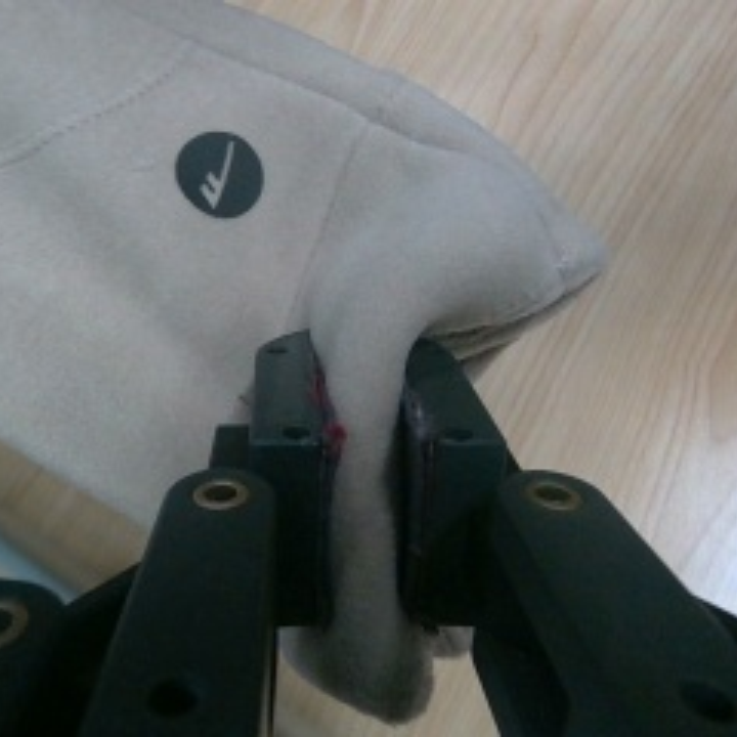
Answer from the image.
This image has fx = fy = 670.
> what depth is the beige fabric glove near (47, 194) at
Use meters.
Roughly 0.129 meters.
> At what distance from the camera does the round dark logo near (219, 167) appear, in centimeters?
I'd say 13.2 centimeters.
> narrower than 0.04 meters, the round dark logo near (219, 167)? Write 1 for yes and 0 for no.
1
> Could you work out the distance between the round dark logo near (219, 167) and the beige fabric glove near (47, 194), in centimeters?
It's about 3.4 centimeters.
